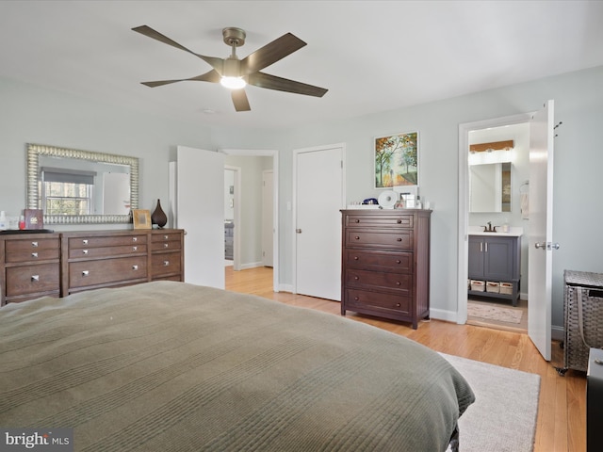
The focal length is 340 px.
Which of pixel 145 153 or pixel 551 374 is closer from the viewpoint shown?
pixel 551 374

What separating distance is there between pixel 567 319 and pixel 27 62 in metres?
4.64

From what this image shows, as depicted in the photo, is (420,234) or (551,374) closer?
(551,374)

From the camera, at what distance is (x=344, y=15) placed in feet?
7.00

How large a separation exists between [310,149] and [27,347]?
4.06 meters

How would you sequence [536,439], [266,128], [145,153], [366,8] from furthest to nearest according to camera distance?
[266,128], [145,153], [366,8], [536,439]

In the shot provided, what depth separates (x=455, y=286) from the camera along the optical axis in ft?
11.9

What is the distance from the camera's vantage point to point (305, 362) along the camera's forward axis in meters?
0.97

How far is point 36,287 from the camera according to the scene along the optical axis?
2918mm

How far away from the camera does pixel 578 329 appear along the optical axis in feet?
7.84

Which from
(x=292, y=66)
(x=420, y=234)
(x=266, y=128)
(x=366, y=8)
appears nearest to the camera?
(x=366, y=8)

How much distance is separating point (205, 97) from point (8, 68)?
1653 millimetres

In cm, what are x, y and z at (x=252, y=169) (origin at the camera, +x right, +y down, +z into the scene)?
(-104, -120, 717)

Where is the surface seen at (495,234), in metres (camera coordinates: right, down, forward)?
(2.52, 0.12, 4.43)

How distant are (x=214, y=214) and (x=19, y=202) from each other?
2.09 metres

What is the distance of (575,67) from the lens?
9.45 feet

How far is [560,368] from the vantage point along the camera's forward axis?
7.95ft

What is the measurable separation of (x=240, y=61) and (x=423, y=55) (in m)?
1.44

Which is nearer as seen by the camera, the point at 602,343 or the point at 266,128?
the point at 602,343

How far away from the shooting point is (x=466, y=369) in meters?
2.47

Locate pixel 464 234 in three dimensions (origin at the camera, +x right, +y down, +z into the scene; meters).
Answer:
(1.71, 0.08, 3.56)

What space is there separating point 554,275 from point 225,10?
340cm

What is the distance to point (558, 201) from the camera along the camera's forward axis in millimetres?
3016
